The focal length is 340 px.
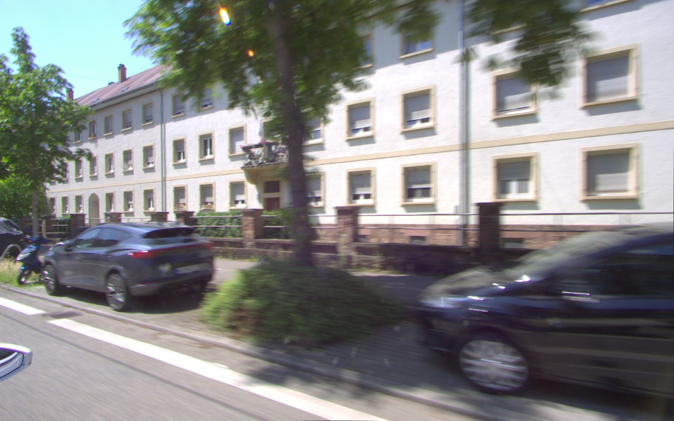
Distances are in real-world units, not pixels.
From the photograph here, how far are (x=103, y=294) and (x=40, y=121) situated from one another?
6100 mm

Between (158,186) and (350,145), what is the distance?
15453 millimetres

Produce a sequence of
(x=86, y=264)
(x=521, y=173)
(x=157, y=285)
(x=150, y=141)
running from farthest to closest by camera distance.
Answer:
(x=150, y=141)
(x=521, y=173)
(x=86, y=264)
(x=157, y=285)

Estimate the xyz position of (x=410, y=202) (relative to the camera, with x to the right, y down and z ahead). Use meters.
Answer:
(3.14, -0.58, 14.77)

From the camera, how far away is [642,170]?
10683 mm

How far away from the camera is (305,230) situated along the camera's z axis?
5297 millimetres

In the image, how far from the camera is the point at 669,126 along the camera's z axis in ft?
34.0

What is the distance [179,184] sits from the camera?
22.9 meters

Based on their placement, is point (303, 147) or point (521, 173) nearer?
point (303, 147)

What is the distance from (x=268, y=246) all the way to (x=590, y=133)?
36.3ft

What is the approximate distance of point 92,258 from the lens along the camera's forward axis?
653 cm

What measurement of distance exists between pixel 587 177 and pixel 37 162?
17153 mm

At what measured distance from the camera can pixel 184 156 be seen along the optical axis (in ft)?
77.9

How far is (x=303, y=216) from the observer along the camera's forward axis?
5.28 meters

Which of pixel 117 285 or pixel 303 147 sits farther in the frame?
pixel 117 285

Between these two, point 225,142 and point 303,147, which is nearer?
point 303,147

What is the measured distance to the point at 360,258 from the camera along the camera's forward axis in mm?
8972

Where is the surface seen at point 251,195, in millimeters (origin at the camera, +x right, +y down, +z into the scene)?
(-4878, -1168, 19464)

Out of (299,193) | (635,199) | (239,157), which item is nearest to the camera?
(299,193)

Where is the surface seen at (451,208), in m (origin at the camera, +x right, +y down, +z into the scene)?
(4.53, -0.30, 13.70)

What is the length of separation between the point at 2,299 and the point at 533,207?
48.9ft

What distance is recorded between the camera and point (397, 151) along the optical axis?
14.9 metres

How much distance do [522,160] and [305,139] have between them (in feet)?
33.6
